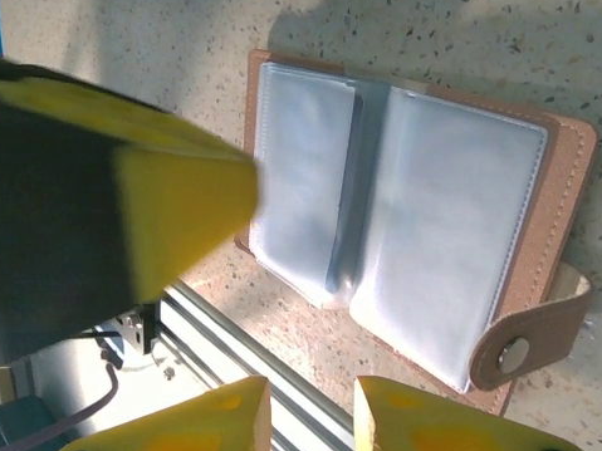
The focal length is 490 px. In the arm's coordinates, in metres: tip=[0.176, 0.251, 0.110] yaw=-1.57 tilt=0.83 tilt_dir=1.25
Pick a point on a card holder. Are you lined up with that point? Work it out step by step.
Card holder: pixel (455, 277)
Spot straight below the gripper: (518, 283)
Error right in the picture ≈ -0.021 m
Error up in the picture ≈ -0.002 m
Picture right, in the arm's axes = (cos(yaw), sin(yaw)) = (cos(-1.57), sin(-1.57)) = (0.001, -1.000)
Picture up, in the arm's axes = (-sin(yaw), cos(yaw)) = (1.000, 0.001)
Move = error right × picture right + error up × picture up = -0.021 × (0.001, -1.000) + (-0.002) × (1.000, 0.001) = (-0.002, 0.021) m
New position = tip + move = (0.176, 0.251) + (-0.002, 0.021) = (0.174, 0.272) m
Length of the move = √((-0.002)² + 0.021²) = 0.021 m
Lined up (within 0.02 m)? 0.021 ≥ 0.02, so no
